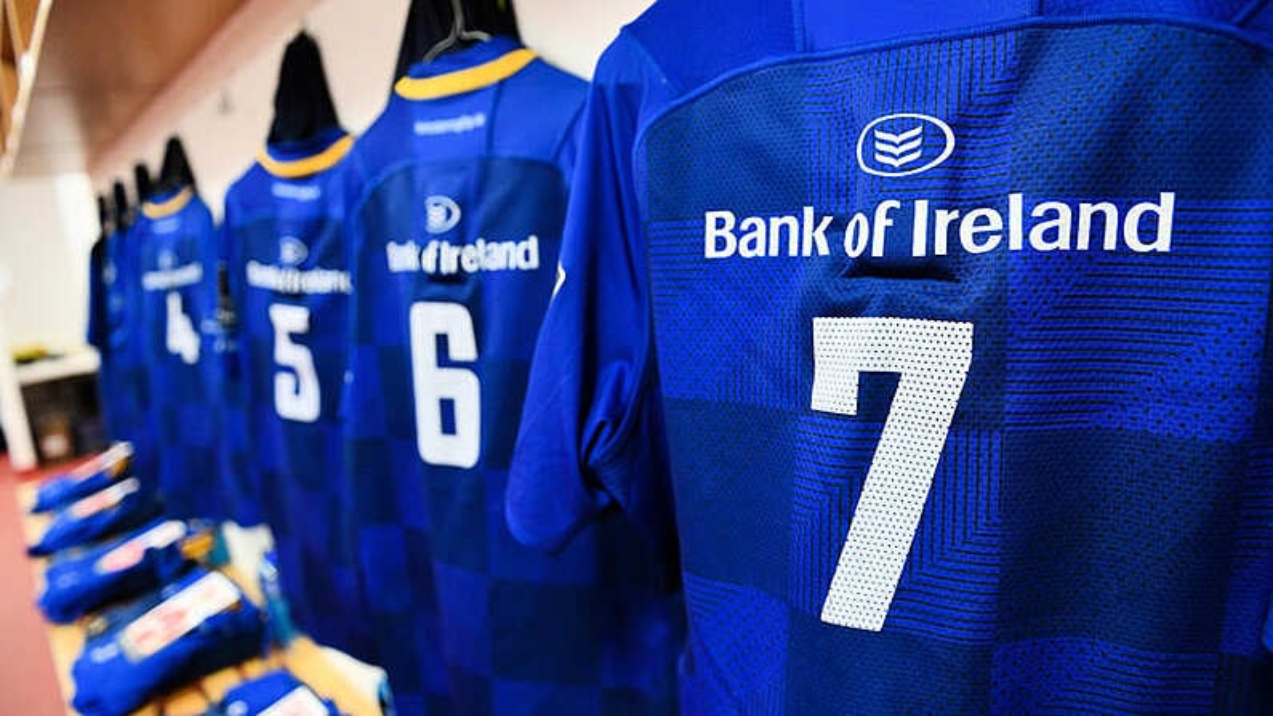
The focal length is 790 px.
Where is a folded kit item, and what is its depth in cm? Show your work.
Pixel: (119, 569)
Edges: (39, 603), (208, 529)
Size in the image = √((208 - 39)² + (603 - 529)²) = 184 px
Actual size ≈ 26.0 cm
Depth = focal length · actual size / size in the image = 790 · 26.0 / 184 = 111.6 cm
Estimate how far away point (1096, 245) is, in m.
0.294
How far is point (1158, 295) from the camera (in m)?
0.292
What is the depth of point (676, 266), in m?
0.377
